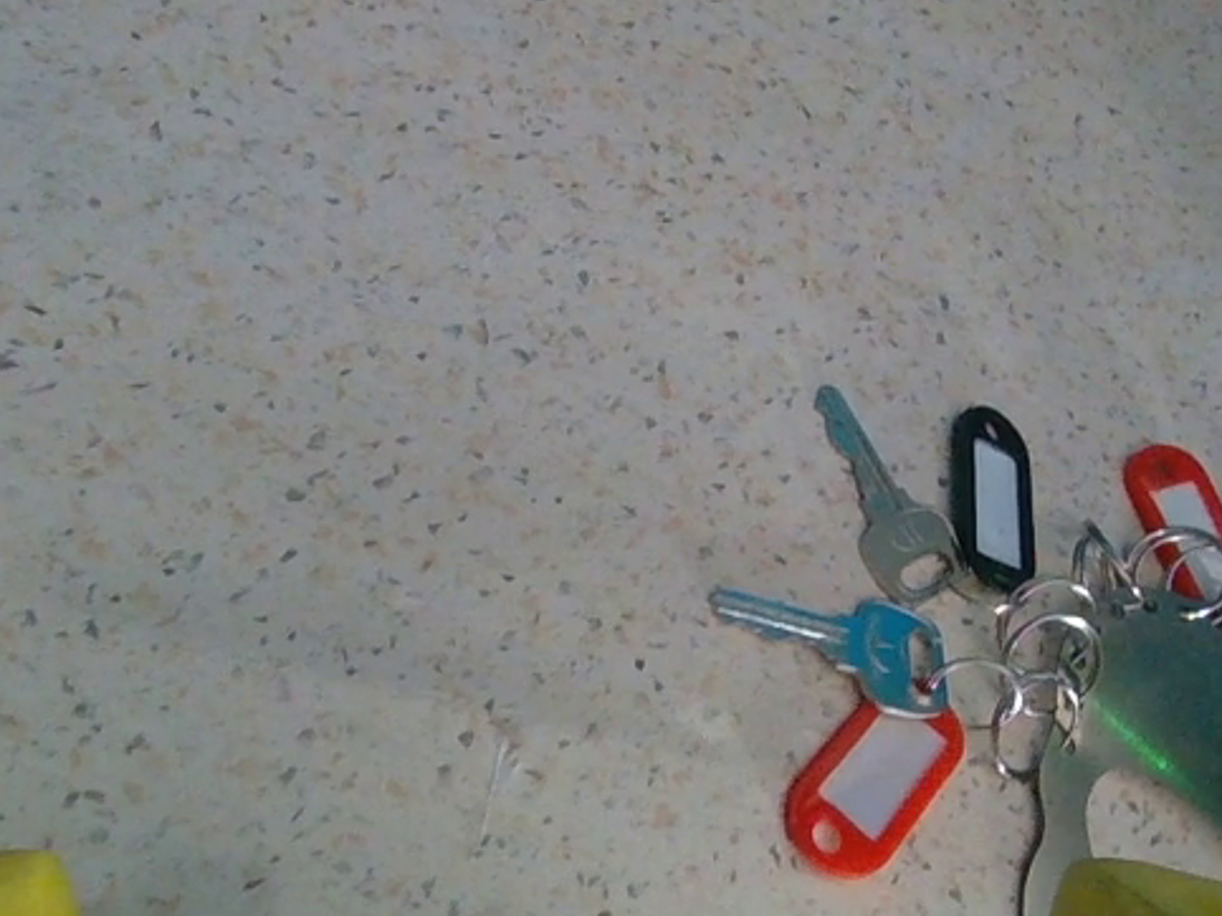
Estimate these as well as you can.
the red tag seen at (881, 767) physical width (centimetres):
2.4
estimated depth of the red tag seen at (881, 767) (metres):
0.196
